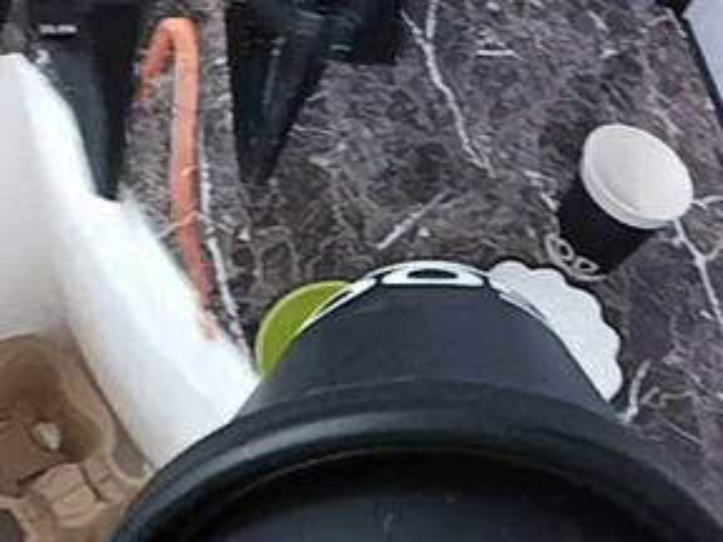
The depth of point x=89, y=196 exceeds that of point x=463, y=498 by 23 centimetres.
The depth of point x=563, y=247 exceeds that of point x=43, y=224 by 27 centimetres.
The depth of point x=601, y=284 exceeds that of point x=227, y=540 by 60 centimetres.
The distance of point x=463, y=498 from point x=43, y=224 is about 36 centimetres.
